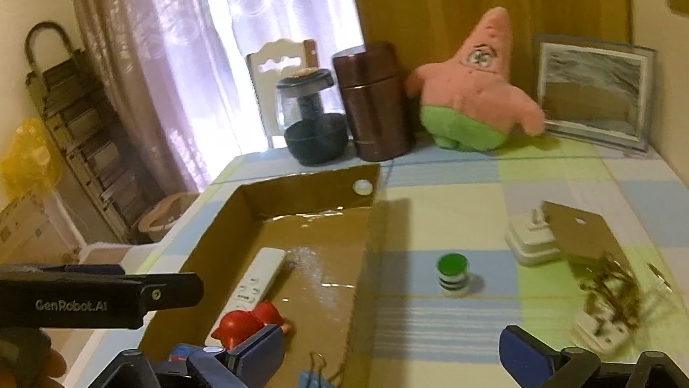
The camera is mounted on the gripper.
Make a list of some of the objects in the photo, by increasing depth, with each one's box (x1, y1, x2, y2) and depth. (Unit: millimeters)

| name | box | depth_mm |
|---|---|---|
| white power adapter | [573, 306, 630, 357] | 264 |
| red toy | [211, 310, 265, 350] | 317 |
| green and white jar | [437, 253, 471, 298] | 342 |
| red toy | [251, 301, 285, 326] | 343 |
| brown cardboard piece | [542, 201, 630, 269] | 348 |
| white power adapter | [505, 207, 561, 265] | 362 |
| white power strip | [205, 248, 286, 346] | 407 |
| silver picture frame | [534, 35, 657, 153] | 499 |
| pink starfish plush toy | [406, 7, 544, 151] | 515 |
| brown metal canister | [332, 42, 415, 162] | 554 |
| brown cardboard piece | [80, 245, 132, 264] | 1121 |

